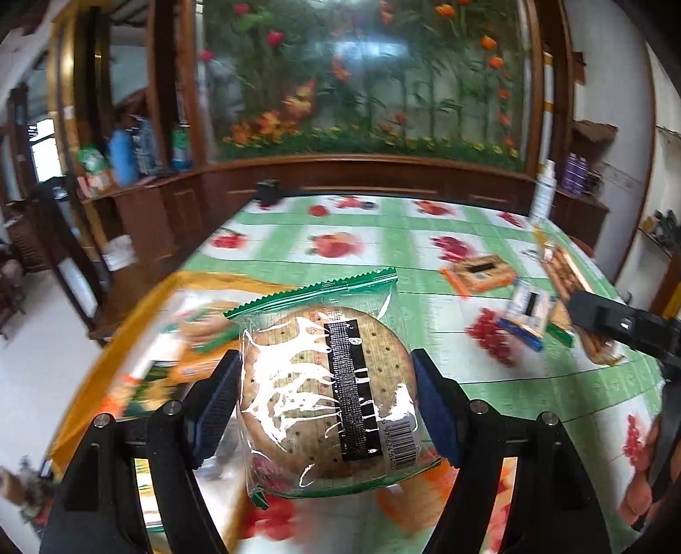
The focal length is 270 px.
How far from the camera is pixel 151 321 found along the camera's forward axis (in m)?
0.244

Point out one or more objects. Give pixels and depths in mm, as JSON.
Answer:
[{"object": "yellow-rimmed tray", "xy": [134, 326], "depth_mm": 218}]

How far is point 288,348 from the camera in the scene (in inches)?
4.24

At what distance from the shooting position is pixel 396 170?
3.652 feet

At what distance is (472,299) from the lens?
312mm

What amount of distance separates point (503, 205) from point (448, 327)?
116.5 cm

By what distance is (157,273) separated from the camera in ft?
2.638

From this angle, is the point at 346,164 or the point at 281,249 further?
the point at 346,164

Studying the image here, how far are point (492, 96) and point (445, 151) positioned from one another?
40.3 centimetres

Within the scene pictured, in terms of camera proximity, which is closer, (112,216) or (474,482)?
(474,482)

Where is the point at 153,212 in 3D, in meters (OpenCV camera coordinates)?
(-0.944, -0.337, 1.091)

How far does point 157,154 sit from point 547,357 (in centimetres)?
164.2

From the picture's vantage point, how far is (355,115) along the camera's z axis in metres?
1.034

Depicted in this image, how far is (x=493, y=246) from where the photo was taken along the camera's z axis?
0.421 meters

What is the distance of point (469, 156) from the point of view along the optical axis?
1081 millimetres

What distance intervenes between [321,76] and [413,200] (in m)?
0.815

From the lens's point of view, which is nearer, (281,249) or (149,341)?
(149,341)

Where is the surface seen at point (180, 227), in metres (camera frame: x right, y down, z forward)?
(-0.812, -0.260, 1.185)
